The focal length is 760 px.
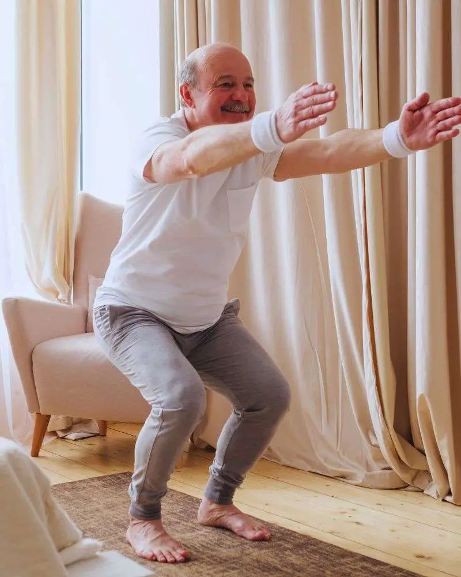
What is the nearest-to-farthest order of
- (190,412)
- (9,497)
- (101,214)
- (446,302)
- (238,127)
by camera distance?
(9,497)
(238,127)
(190,412)
(446,302)
(101,214)

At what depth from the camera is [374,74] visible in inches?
99.4

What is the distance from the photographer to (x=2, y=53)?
3383 millimetres

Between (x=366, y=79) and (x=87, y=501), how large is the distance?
5.40 ft

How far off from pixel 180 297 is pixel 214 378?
0.87 feet

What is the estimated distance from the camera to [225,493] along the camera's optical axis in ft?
6.99

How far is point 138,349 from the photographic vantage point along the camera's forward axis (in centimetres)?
189

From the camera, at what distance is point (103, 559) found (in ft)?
4.68

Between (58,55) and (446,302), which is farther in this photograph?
(58,55)

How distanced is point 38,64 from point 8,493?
8.52 feet

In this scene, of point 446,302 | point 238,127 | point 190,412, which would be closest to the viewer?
point 238,127

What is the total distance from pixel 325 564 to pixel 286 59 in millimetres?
1811

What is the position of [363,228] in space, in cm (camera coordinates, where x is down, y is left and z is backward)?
(-20, -45, -257)

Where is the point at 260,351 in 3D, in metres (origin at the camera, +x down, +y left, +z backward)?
(0.17, -0.08, -2.07)

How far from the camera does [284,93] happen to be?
2834mm

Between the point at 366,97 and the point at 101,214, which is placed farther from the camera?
the point at 101,214

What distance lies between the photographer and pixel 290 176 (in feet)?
6.70

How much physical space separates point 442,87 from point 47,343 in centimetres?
173

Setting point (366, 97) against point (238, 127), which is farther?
point (366, 97)

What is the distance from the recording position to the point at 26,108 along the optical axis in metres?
3.39

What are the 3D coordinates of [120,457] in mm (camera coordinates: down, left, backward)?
(674, 440, -3012)

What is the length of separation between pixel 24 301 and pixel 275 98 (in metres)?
1.26

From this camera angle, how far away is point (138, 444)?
75.4 inches
